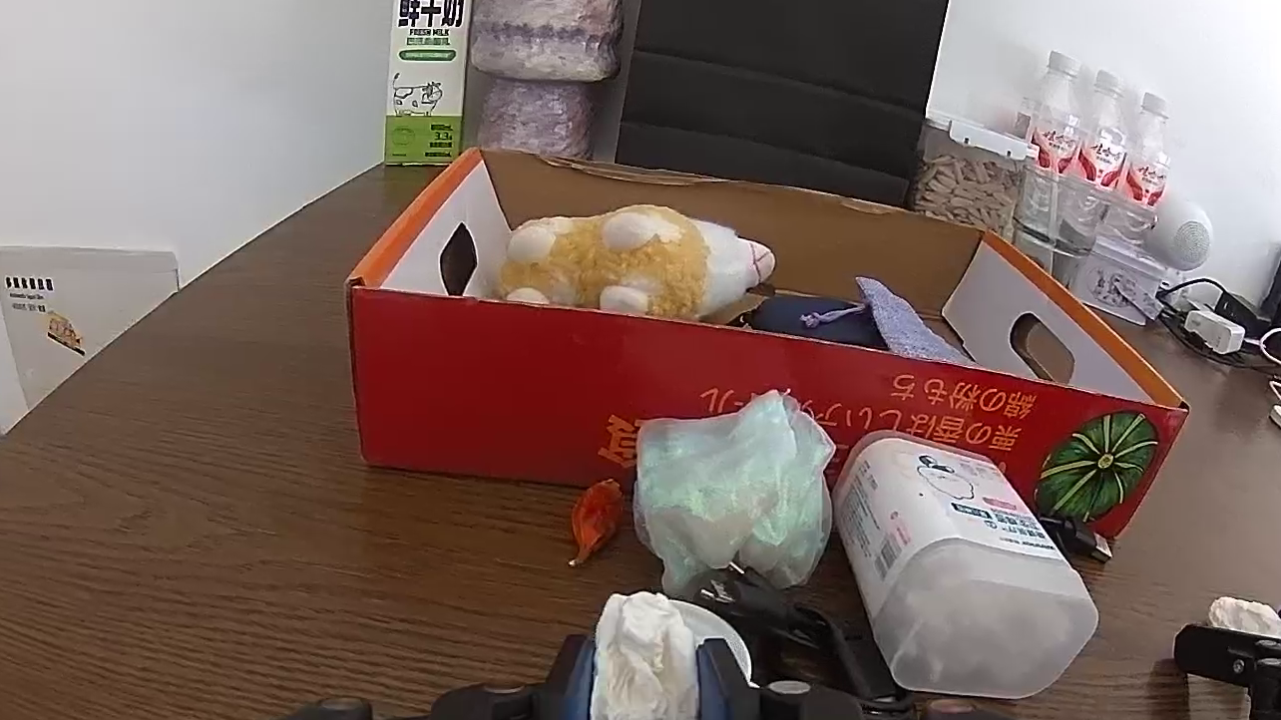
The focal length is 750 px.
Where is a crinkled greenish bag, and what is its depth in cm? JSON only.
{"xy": [730, 494], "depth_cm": 19.7}
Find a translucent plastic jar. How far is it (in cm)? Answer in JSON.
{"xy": [955, 563], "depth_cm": 18.7}
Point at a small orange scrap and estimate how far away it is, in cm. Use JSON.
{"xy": [598, 516], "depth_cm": 24.0}
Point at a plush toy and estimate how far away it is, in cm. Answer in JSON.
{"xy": [626, 259], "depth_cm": 30.7}
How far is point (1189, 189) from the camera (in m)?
0.634
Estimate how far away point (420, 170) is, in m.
0.616
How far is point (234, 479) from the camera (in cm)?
24.3
